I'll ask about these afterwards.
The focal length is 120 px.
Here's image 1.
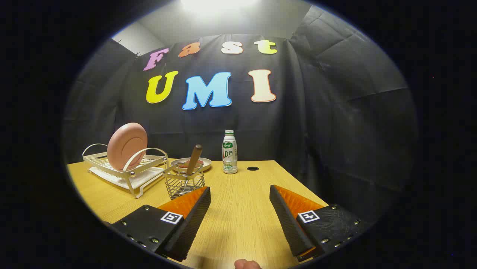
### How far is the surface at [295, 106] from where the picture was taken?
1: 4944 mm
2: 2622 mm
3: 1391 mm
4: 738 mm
4

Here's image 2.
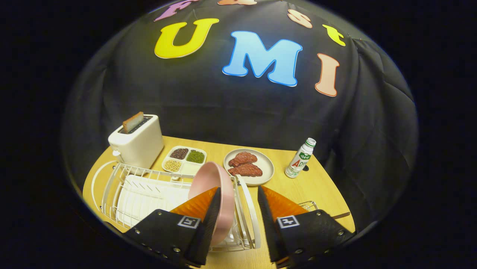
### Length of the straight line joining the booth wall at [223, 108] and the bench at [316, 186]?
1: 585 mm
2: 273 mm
1

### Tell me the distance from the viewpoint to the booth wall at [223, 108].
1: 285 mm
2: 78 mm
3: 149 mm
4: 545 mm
4

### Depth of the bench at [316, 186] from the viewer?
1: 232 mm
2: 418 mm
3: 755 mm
2

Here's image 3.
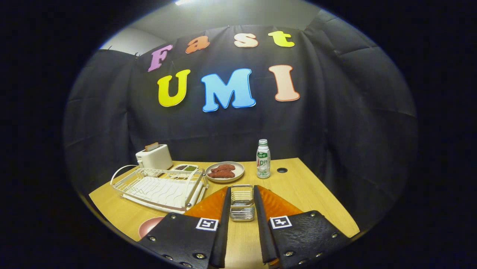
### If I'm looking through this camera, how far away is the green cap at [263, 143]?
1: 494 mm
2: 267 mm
1

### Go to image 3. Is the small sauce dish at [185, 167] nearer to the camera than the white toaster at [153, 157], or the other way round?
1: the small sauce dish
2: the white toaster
2

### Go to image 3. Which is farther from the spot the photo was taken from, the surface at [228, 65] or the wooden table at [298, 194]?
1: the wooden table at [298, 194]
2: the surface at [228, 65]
2

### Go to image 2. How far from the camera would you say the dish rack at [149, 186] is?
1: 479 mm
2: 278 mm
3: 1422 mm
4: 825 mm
2

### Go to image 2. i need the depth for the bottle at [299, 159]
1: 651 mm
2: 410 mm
2

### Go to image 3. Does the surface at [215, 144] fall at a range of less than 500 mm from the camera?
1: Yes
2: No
2

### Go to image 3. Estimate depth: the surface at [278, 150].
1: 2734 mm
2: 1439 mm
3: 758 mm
3

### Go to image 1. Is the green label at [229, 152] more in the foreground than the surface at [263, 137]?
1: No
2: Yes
2

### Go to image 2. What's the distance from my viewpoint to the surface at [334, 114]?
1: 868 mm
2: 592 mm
2

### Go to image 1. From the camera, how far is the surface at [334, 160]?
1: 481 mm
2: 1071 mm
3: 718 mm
1

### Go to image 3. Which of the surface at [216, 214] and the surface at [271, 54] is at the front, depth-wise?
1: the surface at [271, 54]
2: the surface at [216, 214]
2

